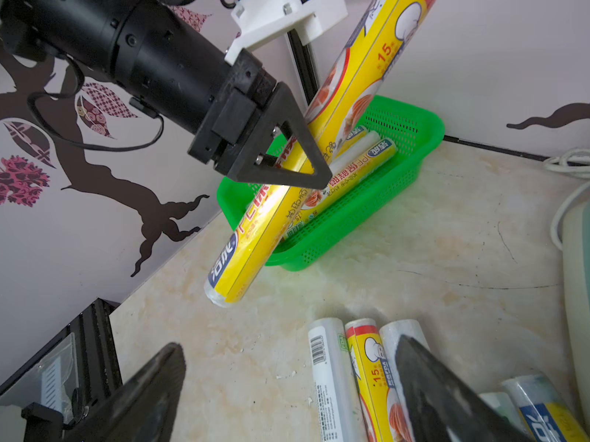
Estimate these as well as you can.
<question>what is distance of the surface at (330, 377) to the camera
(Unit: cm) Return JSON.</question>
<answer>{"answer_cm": 28.1}</answer>
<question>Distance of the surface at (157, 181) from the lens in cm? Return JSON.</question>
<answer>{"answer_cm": 54.4}</answer>
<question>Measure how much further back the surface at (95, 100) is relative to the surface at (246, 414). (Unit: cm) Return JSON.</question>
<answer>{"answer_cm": 9.5}</answer>
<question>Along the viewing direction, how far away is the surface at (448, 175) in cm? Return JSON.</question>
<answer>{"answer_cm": 44.4}</answer>
